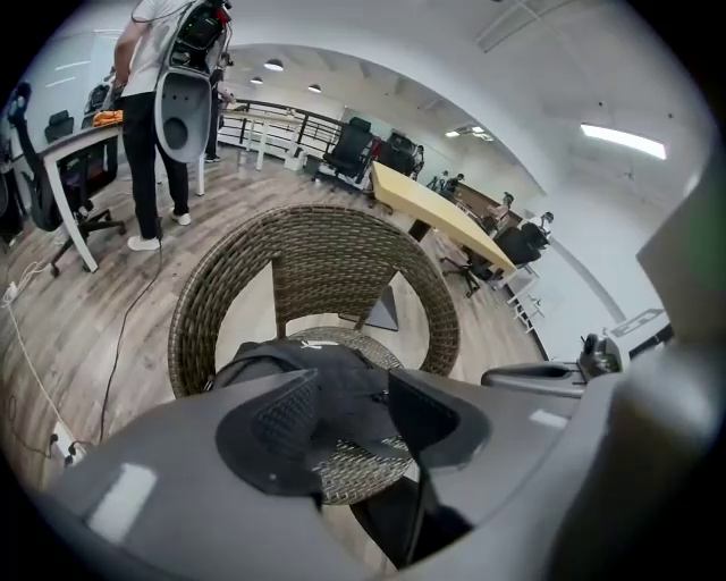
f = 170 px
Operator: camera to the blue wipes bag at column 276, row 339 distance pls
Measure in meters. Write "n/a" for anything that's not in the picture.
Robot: n/a
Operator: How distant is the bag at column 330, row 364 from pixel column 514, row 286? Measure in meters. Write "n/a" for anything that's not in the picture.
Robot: About 4.29 meters, straight-line.
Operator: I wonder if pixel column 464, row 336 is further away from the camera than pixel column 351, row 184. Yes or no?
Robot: no
